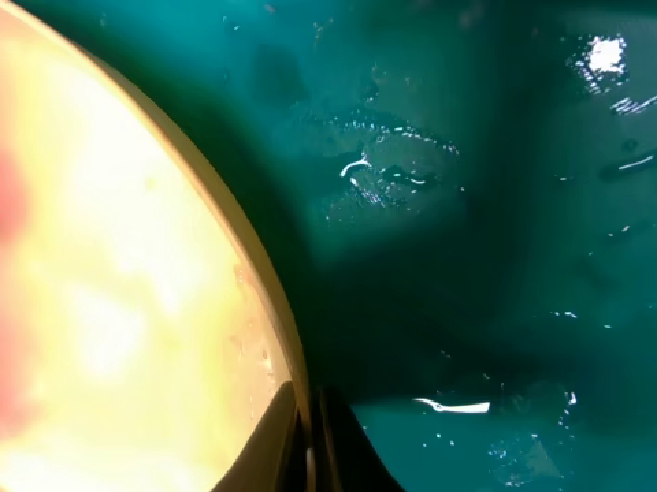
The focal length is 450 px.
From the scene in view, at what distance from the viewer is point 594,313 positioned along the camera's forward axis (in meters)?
0.08

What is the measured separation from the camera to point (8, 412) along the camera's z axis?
12.7 cm

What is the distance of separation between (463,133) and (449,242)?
1.9 cm

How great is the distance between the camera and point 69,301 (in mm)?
106

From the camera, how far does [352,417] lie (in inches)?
2.97

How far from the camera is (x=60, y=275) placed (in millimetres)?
104

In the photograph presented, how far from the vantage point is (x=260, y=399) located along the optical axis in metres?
0.10

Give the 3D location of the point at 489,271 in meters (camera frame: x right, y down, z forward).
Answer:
(0.029, 0.005, 0.081)

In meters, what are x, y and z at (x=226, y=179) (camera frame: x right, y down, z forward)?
(-0.020, -0.013, 0.086)

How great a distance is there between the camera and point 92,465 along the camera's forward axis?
0.12 meters

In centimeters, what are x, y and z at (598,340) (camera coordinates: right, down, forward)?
(4.7, 1.7, 8.0)

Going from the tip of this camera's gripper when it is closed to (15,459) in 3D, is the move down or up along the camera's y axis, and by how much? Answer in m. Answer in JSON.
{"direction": "down", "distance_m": 0.032}

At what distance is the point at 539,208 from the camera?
0.249ft

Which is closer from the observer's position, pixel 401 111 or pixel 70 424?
pixel 401 111

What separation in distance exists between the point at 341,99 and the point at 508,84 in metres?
0.03

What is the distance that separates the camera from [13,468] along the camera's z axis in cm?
13.4

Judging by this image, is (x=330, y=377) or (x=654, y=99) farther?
(x=330, y=377)

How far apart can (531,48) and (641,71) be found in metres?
0.02

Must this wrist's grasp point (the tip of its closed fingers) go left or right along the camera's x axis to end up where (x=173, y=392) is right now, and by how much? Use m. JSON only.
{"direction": "left", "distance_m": 0.033}

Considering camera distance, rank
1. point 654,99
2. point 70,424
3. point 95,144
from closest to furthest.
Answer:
point 654,99 < point 95,144 < point 70,424

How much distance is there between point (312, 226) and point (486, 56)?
0.138 feet

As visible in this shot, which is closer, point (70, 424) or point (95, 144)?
point (95, 144)

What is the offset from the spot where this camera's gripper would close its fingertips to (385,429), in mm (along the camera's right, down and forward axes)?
(17, 6, 2)

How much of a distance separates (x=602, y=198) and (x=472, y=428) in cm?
5.1

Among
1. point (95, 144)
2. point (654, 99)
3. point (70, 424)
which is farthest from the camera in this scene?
point (70, 424)

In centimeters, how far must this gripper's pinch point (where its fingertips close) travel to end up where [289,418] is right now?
2.1

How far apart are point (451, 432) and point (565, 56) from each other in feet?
0.24
